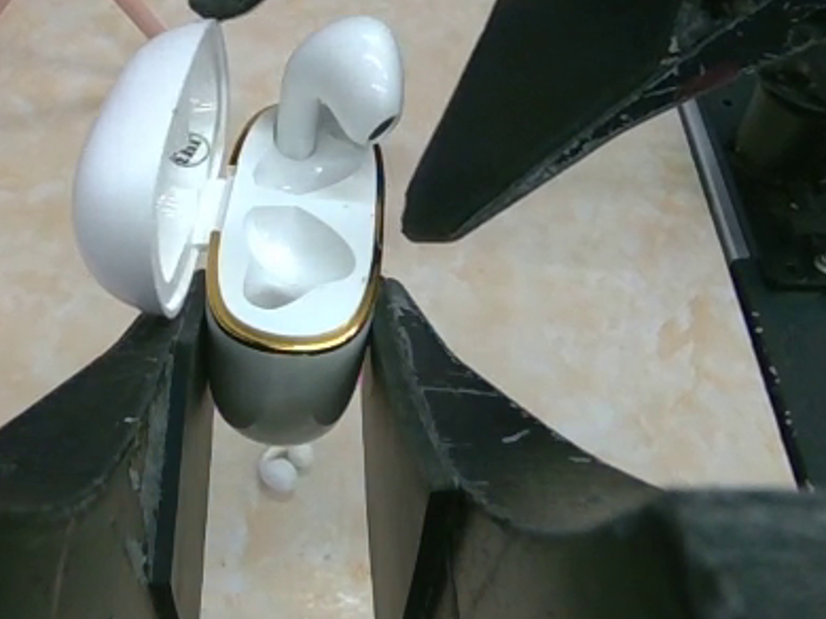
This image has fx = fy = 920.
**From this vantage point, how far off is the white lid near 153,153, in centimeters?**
11.1 cm

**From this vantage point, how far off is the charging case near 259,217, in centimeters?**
12.6 cm

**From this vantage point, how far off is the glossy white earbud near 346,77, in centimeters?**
12.7 cm

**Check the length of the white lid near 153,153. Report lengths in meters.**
0.038 m

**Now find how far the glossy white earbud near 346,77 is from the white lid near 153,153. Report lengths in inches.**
1.2 in

